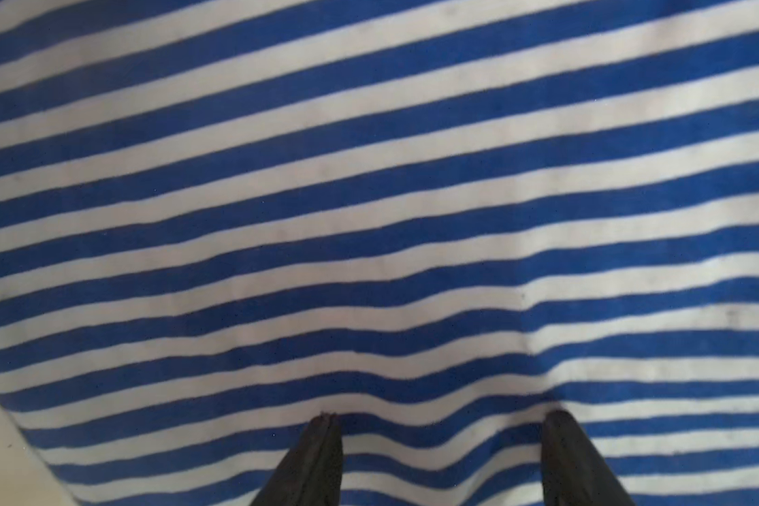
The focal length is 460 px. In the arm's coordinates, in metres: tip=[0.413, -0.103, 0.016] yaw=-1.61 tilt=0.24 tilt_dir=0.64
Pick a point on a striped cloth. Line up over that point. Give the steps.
Striped cloth: pixel (435, 115)
Where the gripper would land: (433, 436)
Gap right in the picture ≈ 0.001 m
Gap up in the picture ≈ 0.064 m
Picture right, in the arm's axes = (cos(yaw), sin(yaw)) = (cos(-1.61), sin(-1.61)) = (-0.039, -0.999)
Picture up, in the arm's axes = (-sin(yaw), cos(yaw)) = (0.999, -0.039)
Move = gap right × picture right + gap up × picture up = 0.001 × (-0.039, -0.999) + 0.064 × (0.999, -0.039) = (0.064, -0.003) m
New position = tip + move = (0.413, -0.103) + (0.064, -0.003) = (0.477, -0.106) m
Length of the move = √(0.064² + (-0.003)²) = 0.064 m
Lined up to begin with (within 0.02 m)? 0.064 ≥ 0.02, so no
